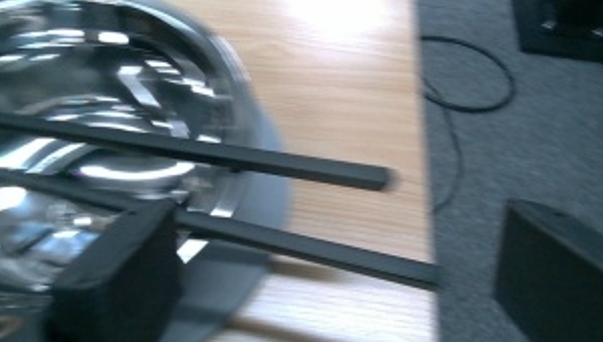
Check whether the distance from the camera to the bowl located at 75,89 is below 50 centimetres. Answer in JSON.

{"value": true}

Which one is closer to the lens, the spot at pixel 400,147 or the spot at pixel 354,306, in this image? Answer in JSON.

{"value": "spot at pixel 354,306"}

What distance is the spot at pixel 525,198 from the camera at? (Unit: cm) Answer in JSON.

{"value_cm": 94.9}

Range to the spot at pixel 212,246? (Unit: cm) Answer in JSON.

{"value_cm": 16.9}

